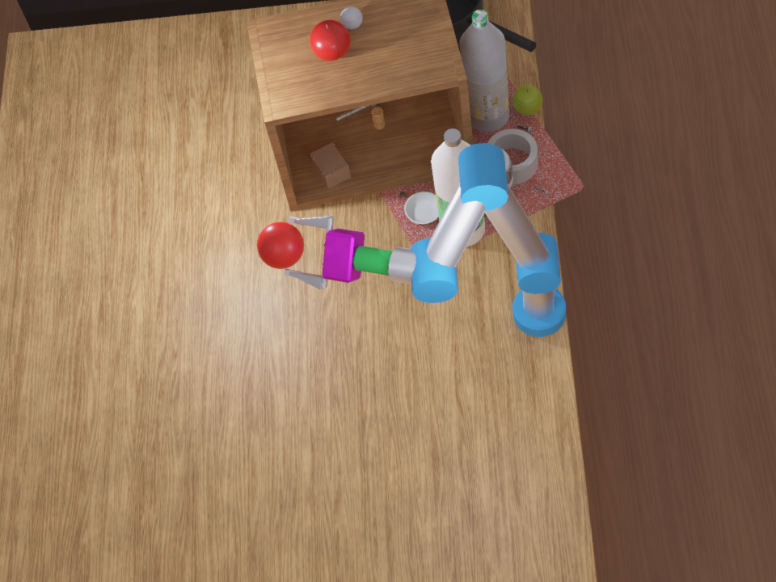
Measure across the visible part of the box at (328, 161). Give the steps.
Real size ≈ 7.9 cm
Edges: (320, 148), (340, 182)
Size in pixels = √((340 − 320)² + (182 − 148)²) = 39 px
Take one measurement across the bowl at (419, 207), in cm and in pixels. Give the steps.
Real size ≈ 6.5 cm
Edges: (418, 192), (422, 223)
Size in pixels = √((422 − 418)² + (223 − 192)²) = 31 px
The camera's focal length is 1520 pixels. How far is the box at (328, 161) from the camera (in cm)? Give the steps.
Distance from the camera = focal length × real size ÷ size in pixels = 1520 × 7.9 ÷ 39 = 307.9 cm
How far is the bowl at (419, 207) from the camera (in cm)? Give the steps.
Distance from the camera = focal length × real size ÷ size in pixels = 1520 × 6.5 ÷ 31 = 318.7 cm
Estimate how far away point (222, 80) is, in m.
3.249
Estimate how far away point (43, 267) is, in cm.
305.5
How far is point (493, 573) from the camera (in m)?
2.638
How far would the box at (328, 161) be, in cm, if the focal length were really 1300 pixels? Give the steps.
Distance from the camera = focal length × real size ÷ size in pixels = 1300 × 7.9 ÷ 39 = 263.3 cm
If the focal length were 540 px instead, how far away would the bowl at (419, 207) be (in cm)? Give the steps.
Distance from the camera = focal length × real size ÷ size in pixels = 540 × 6.5 ÷ 31 = 113.2 cm
